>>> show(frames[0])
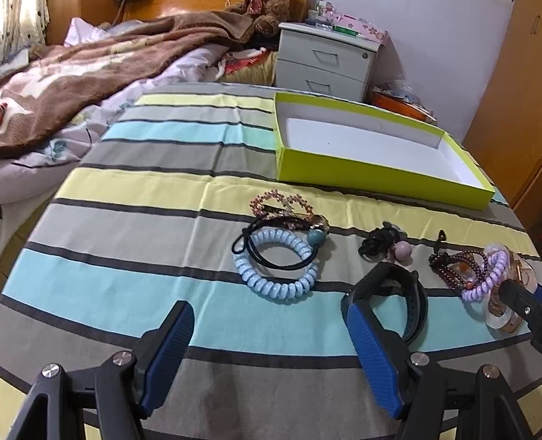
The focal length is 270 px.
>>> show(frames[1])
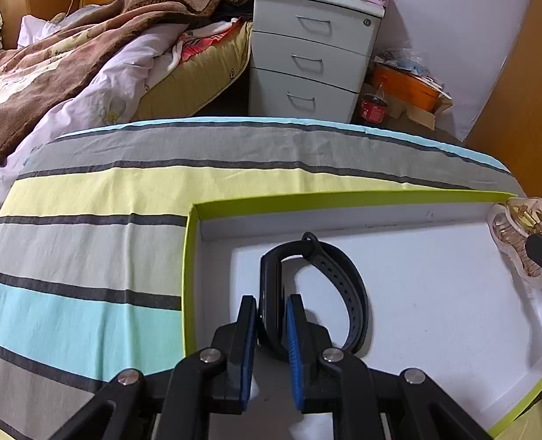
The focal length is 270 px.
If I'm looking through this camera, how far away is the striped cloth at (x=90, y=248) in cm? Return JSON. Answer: {"result_cm": 14.0}
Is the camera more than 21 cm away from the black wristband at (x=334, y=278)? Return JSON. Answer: {"result": false}
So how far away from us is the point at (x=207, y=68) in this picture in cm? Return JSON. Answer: {"result_cm": 65.8}
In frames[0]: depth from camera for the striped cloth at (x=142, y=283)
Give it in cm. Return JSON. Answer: {"result_cm": 15.2}
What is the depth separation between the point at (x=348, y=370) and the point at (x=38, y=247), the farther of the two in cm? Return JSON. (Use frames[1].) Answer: {"result_cm": 6.8}
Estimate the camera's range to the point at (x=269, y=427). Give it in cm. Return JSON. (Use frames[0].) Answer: {"result_cm": 10.4}
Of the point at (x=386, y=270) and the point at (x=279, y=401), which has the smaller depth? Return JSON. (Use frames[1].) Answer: {"result": "point at (x=279, y=401)"}
